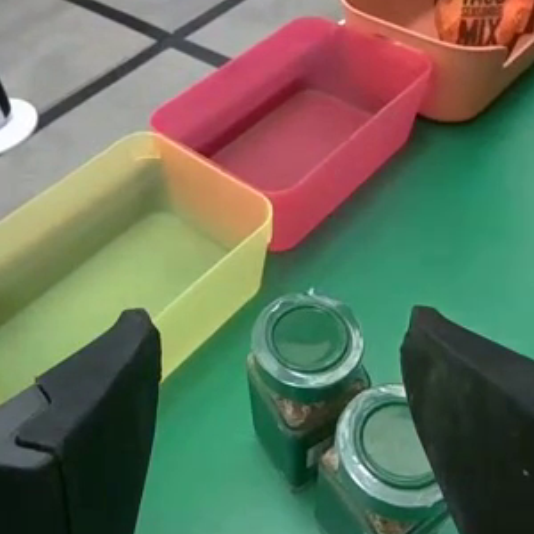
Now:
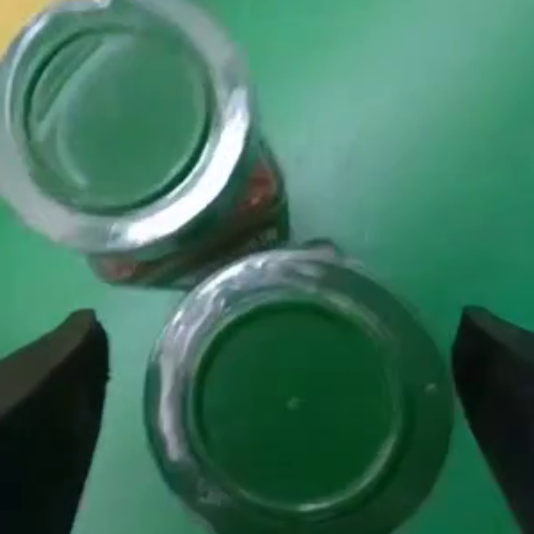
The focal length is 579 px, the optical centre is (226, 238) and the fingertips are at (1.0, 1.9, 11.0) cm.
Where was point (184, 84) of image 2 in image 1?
[336, 330]
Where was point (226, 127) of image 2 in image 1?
[354, 350]
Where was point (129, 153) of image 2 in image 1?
[309, 352]
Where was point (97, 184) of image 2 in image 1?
[294, 360]
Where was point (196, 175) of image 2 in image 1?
[338, 365]
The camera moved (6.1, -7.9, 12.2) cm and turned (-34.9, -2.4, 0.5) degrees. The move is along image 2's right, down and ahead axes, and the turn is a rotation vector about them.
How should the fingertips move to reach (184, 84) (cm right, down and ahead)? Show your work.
In image 1: (336, 330)
Lens distortion: small
Without the rotation = (336, 330) rotated by (34.9, 2.4, -0.5) degrees = (373, -45)
Parallax in x = 373 - 184 = 189 px
Pixels from centre = 373 - 226 = 147 px
Depth = (focal length * move right - pixels from centre * move ahead) / parallax = (579 * 6.1 - 147 * 12.2) / 189 = (3531.9 - 1793.4) / 189 = 1738.5 / 189 = 9.2 cm
Right of the camera = (x - centre x) * depth / focal length = (184 - 226) * 9.2 / 579 = -0.7 cm
Down from the camera = (y - centre y) * depth / focal length = (84 - 238) * 9.2 / 579 = -2.4 cm
From the fingertips = (right, down, depth) - fingertips = (-0.7, -2.4, 9.2) - (1.0, 1.9, 11.0) = (-1.7, -4.3, -1.8) cm
Between the fingers? no
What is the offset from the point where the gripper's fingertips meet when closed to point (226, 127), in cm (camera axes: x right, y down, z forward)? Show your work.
In image 1: (354, 350)
Lens distortion: small
Without the rotation = (354, 350) rotated by (34.9, 2.4, -0.5) degrees = (391, -21)
Parallax in x = 391 - 226 = 165 px
Pixels from centre = 391 - 226 = 165 px
Depth = (focal length * move right - pixels from centre * move ahead) / parallax = (579 * 6.1 - 165 * 12.2) / 165 = (3531.9 - 2013) / 165 = 1518.9 / 165 = 9.2 cm
Right of the camera = (x - centre x) * depth / focal length = (226 - 226) * 9.2 / 579 = 0.0 cm
Down from the camera = (y - centre y) * depth / focal length = (127 - 238) * 9.2 / 579 = -1.8 cm
From the fingertips = (right, down, depth) - fingertips = (0.0, -1.8, 9.2) - (1.0, 1.9, 11.0) = (-1.0, -3.7, -1.8) cm
Between the fingers? no
